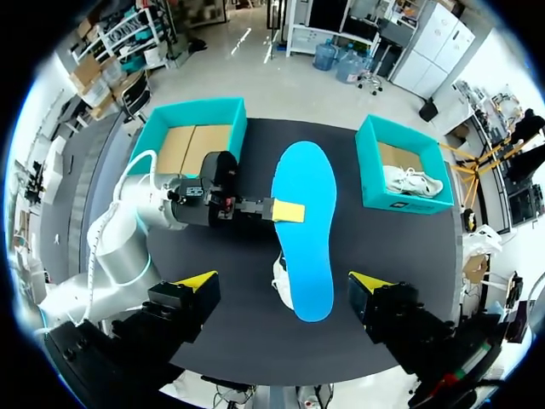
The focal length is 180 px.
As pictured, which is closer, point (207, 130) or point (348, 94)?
point (207, 130)

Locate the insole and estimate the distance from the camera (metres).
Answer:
(306, 231), 0.224 metres

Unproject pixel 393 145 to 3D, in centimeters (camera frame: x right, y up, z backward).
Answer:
(47.0, 27.7, -62.9)

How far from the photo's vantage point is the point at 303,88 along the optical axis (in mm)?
1731

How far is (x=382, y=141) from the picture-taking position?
621 millimetres

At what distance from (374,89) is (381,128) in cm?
208.2

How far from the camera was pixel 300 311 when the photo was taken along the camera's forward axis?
22.1cm

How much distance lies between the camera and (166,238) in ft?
1.637

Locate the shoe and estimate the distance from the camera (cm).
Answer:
(281, 286), 43.9 cm

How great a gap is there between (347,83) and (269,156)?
2119 millimetres

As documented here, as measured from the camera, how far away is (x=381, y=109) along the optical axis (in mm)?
1761

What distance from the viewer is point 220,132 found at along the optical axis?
596 millimetres

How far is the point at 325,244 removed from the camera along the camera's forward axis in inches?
8.79

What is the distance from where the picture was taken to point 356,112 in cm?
169.1

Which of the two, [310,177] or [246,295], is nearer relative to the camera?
[310,177]

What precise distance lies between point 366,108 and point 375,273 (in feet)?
6.549

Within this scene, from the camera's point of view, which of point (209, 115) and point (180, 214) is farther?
point (209, 115)

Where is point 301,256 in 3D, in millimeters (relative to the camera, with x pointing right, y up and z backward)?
(21, -59, -222)

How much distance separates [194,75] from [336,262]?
9.097 ft
